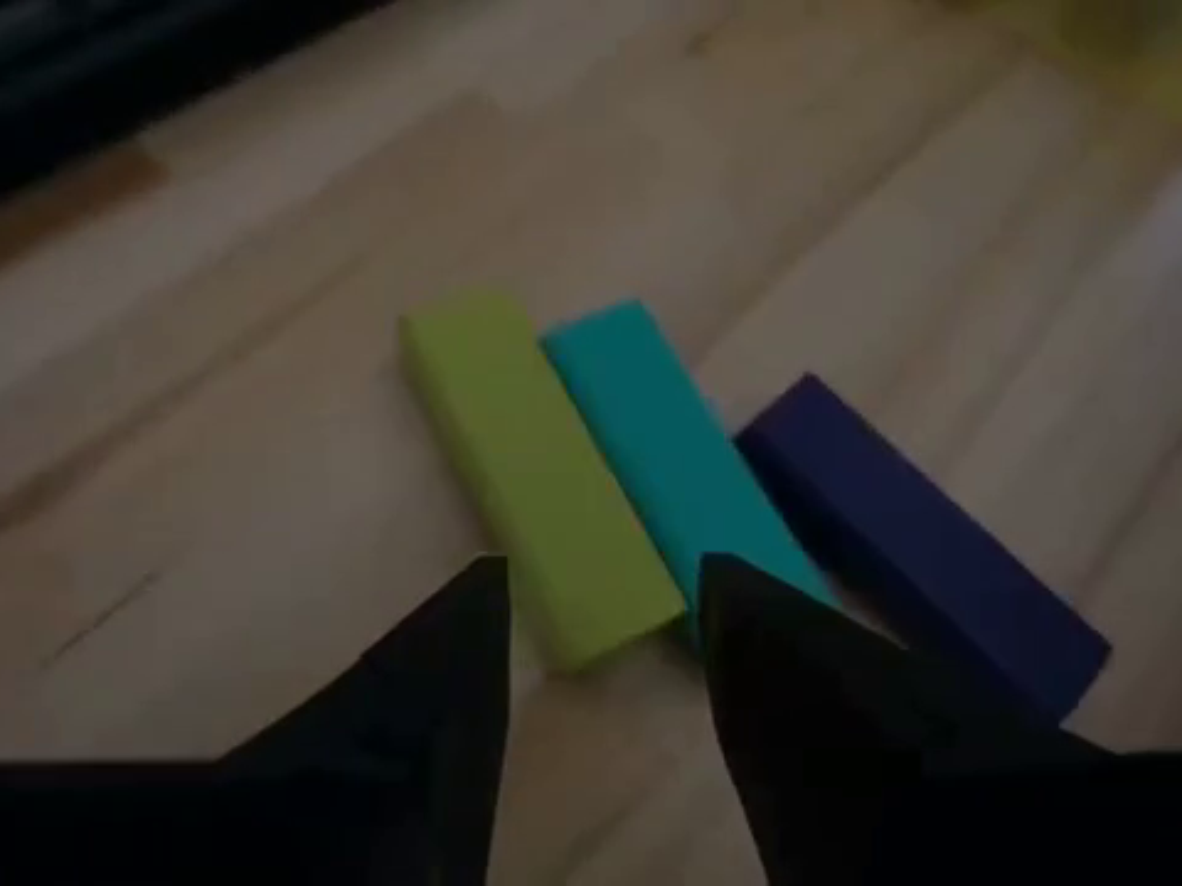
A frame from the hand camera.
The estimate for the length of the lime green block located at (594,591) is 8 cm.
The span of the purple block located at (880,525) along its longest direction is 7 cm.
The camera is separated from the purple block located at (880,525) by 15 cm.
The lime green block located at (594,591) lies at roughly 14 cm from the camera.
